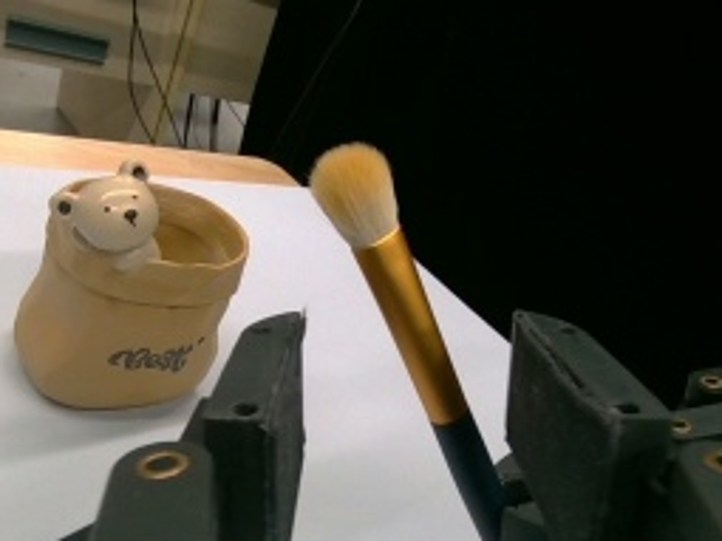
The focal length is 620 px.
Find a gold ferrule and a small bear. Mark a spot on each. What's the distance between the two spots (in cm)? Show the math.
Gold ferrule: at (386, 259), depth: about 7.9 cm
Small bear: at (106, 208), depth: about 20.2 cm
Gap in the image plane: about 8.9 cm
Depth gap = 20.2 - 7.9 = 12.3 cm
Straight-line distance = sqrt(gap in the image plane^2 + depth gap^2) = sqrt(8.9^2 + 12.3^2) = 15.2 cm
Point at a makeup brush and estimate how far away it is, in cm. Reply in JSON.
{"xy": [352, 191], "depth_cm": 8.5}
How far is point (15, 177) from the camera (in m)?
0.380
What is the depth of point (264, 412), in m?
0.079
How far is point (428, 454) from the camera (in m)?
0.325
